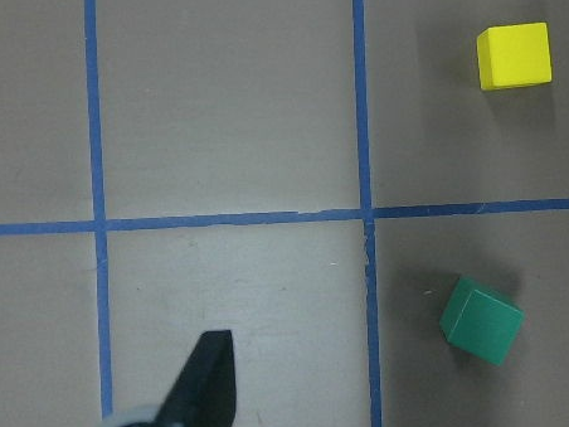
Left or right of the claw is the yellow cube at (514, 52)? Use a full sentence.

Relative to my fingers, the yellow cube at (514, 52) is on my right.

Moving forward 10 cm along where it's aimed, does the hand stay short of the yellow cube at (514, 52)?

yes

Tell me if the green cube at (480, 323) is further right than the fingers.

yes

Looking through the wrist camera, do I go up or down to face the yellow cube at (514, 52) head-on? Use a full sentence.

In the camera picture, the vertical way to aim at the yellow cube at (514, 52) is up.

Project the fingertip-to-green cube at (480, 323) vector onto the approach axis: how long is it? In centimetres, please. Use a full sentence.

The green cube at (480, 323) lies ahead of the gripper tips, along the gripper axis, by 30.7 cm.

